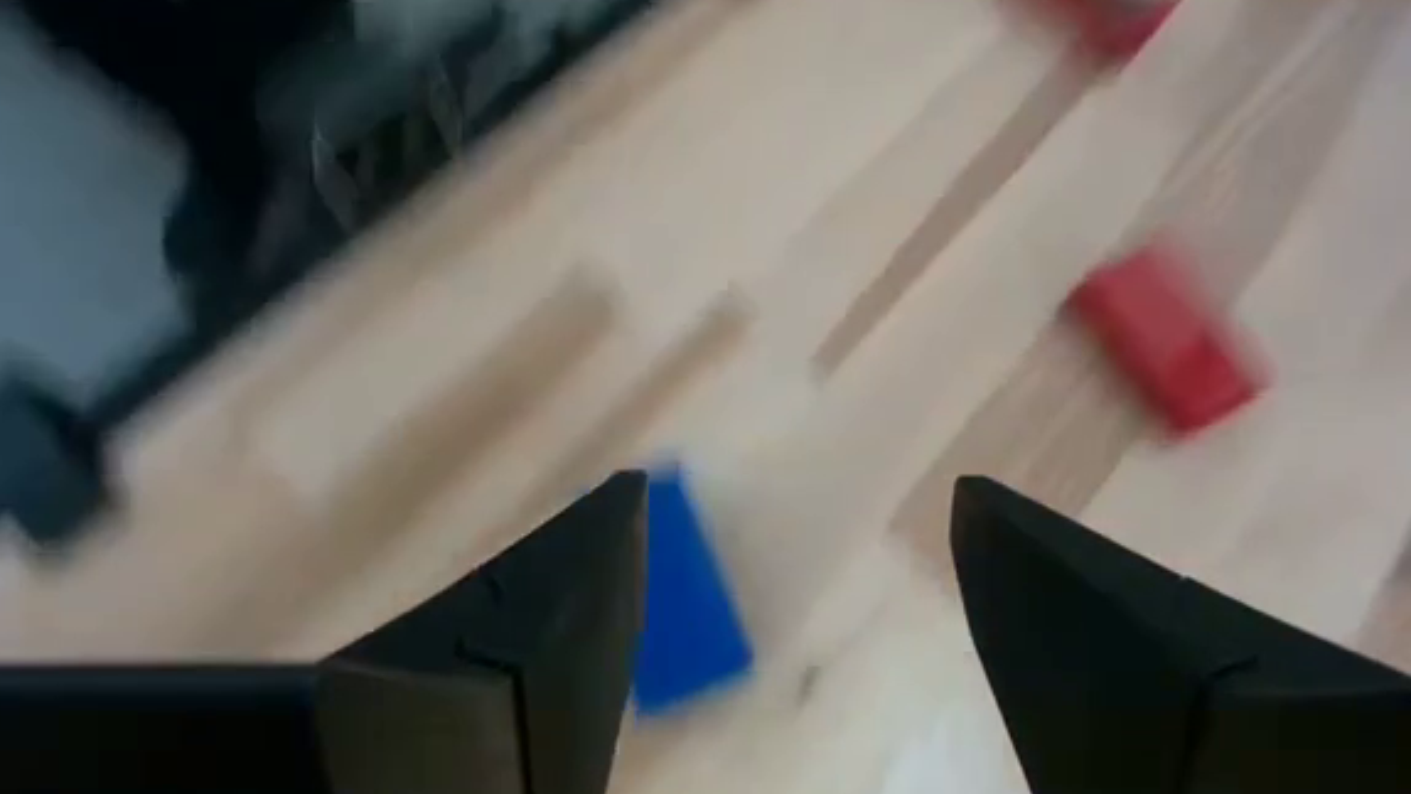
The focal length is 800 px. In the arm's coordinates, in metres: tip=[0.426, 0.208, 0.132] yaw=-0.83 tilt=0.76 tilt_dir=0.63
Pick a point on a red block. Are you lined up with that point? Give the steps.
Red block: pixel (1163, 342)
Spot straight below the gripper: (721, 606)
Offset right in the picture ≈ 0.152 m
Offset up in the picture ≈ 0.087 m
Picture right, in the arm's axes = (cos(yaw), sin(yaw)) = (cos(-0.83), sin(-0.83)) = (0.675, -0.738)
Picture up, in the arm's axes = (-sin(yaw), cos(yaw)) = (0.738, 0.675)
Move = offset right · picture right + offset up · picture up = 0.152 · (0.675, -0.738) + 0.087 · (0.738, 0.675) = (0.167, -0.053) m
Target = tip + move = (0.426, 0.208) + (0.167, -0.053) = (0.593, 0.155) m
Length of the move = √(0.167² + (-0.053)²) = 0.175 m
Lined up (within 0.02 m)? 0.175 ≥ 0.02, so no
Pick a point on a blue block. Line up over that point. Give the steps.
Blue block: pixel (679, 593)
Spot straight below the gripper: (721, 606)
Offset right in the picture ≈ -0.011 m
Offset up in the picture ≈ 0.004 m
Picture right, in the arm's axes = (cos(yaw), sin(yaw)) = (cos(-0.83), sin(-0.83)) = (0.675, -0.738)
Picture up, in the arm's axes = (-sin(yaw), cos(yaw)) = (0.738, 0.675)
Move = offset right · picture right + offset up · picture up = -0.011 · (0.675, -0.738) + 0.004 · (0.738, 0.675) = (-0.004, 0.011) m
Target = tip + move = (0.426, 0.208) + (-0.004, 0.011) = (0.422, 0.219) m
Length of the move = √((-0.004)² + 0.011²) = 0.012 m
Lined up before moving (within 0.02 m)? 0.012 < 0.02, so yes
